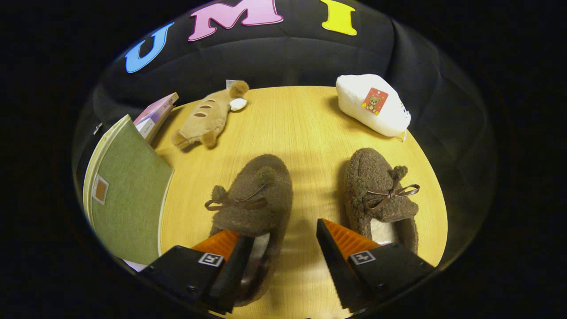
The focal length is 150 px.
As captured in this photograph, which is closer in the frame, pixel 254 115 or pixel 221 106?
pixel 221 106

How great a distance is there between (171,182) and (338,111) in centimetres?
44.9

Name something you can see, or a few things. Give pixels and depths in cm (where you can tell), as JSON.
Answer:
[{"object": "white plush", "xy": [372, 105], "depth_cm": 20.5}, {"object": "pale wooden table", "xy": [305, 129], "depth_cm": 30.4}, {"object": "tan plush toy", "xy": [208, 119], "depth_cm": 25.9}, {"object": "storage box", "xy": [126, 199]}]

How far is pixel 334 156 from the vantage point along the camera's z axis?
0.840 ft

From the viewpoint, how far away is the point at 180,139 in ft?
0.800

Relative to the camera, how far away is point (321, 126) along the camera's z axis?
0.309 meters

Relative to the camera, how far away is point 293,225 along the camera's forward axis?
186 millimetres

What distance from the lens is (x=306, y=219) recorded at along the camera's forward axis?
19.0 centimetres

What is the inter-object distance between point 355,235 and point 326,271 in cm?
9.4

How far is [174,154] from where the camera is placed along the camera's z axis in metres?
0.281

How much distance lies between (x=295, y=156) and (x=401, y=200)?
189 millimetres

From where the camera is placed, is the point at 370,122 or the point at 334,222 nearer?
the point at 334,222

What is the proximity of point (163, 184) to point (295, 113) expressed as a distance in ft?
1.189

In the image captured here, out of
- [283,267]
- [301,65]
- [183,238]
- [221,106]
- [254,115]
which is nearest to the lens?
[283,267]

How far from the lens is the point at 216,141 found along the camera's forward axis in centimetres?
29.6

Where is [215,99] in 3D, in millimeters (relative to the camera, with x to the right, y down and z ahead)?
(-181, -189, 299)

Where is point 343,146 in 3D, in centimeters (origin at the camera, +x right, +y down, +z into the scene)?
(11.2, -4.3, 27.1)

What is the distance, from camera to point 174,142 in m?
0.243
